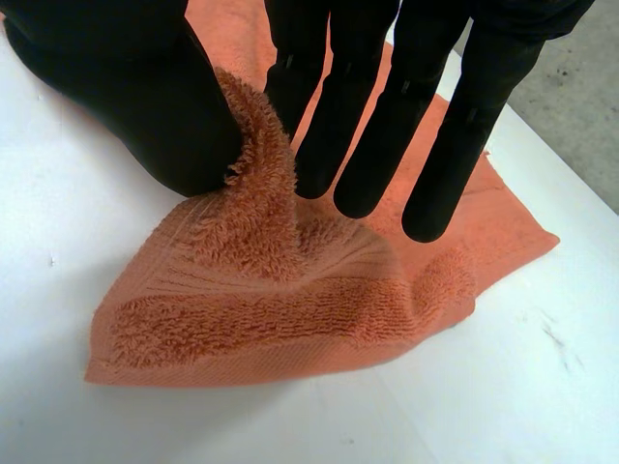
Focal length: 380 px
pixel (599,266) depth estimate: 0.386m.
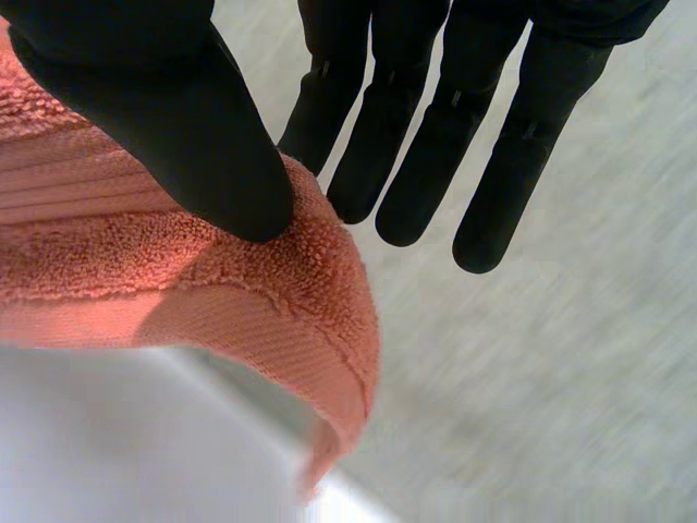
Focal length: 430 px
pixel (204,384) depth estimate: 0.610m.
